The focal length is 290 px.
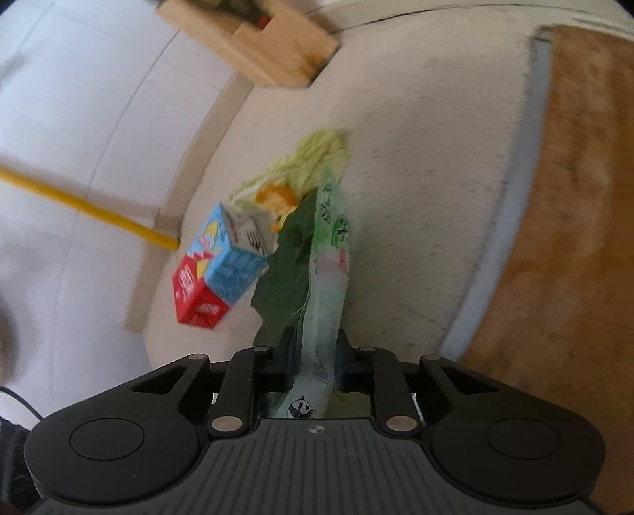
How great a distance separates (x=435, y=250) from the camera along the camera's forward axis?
14.9 cm

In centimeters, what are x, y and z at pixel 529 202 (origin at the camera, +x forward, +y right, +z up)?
(10.0, 8.9, 2.7)

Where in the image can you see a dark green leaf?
[291, 262]

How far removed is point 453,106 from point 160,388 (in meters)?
0.216

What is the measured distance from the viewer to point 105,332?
0.424m

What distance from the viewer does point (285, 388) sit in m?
0.091

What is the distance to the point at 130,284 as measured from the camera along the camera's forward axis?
0.434m

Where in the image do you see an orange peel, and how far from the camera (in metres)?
[277, 199], 0.221 metres

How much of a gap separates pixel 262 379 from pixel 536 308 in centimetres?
10.2

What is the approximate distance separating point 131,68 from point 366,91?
376 mm

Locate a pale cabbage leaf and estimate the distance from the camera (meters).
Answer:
(312, 156), 0.223 meters

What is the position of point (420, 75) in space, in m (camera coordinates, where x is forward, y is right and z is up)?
(0.188, 0.079, 0.152)

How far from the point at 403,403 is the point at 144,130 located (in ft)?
1.608

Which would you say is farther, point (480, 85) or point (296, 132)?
point (296, 132)

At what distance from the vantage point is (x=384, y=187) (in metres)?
0.185

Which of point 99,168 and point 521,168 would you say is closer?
point 521,168

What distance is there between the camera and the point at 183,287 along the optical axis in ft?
0.854

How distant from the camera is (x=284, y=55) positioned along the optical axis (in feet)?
0.888

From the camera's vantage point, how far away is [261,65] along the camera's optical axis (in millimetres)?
297

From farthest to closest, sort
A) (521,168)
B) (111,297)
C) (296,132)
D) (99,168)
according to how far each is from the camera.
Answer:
(111,297)
(99,168)
(296,132)
(521,168)
